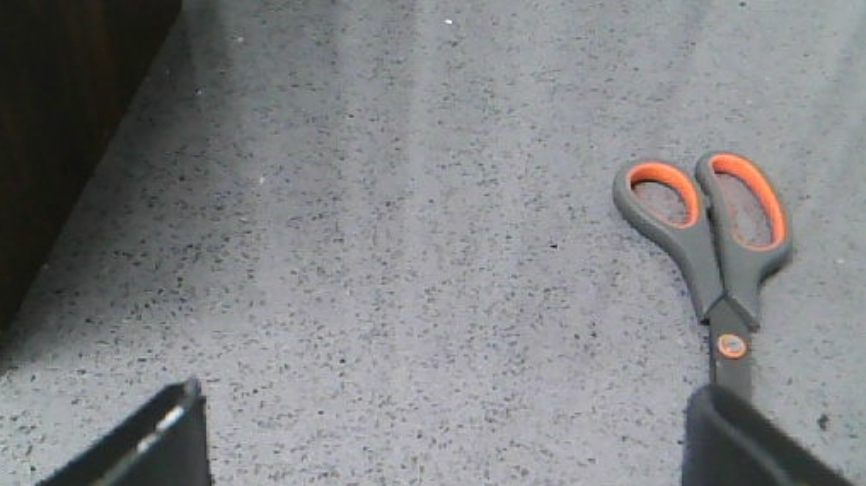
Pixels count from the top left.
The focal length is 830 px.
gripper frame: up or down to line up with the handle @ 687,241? down
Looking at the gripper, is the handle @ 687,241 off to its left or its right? right
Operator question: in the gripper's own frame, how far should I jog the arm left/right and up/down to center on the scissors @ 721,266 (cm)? right 11.6 and down 7.7
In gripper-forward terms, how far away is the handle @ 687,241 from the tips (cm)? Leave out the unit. 23.7
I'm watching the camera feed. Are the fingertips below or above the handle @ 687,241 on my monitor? below
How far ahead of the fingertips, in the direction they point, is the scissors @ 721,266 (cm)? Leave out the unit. 22.8
